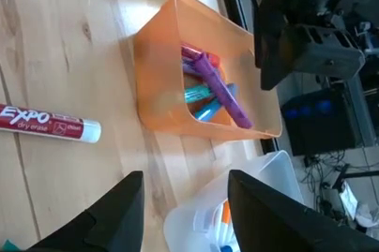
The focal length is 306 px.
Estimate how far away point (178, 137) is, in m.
0.34
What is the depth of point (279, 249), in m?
0.07
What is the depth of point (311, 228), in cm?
6.6
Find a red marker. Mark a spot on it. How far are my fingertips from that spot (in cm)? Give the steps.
Where the fingertips would meet: pixel (193, 186), depth ≈ 10.9 cm
Red marker: pixel (6, 117), depth ≈ 19.7 cm
Forward = object depth - fingertip depth = 19.7 - 10.9 = 8.8 cm
Right of the fingertips ≈ -11.3 cm
Down from the fingertips ≈ -2.9 cm
Total distance = √(forward² + right² + down²) = √(8.8² + (-11.3)² + (-2.9)²) = 14.6 cm
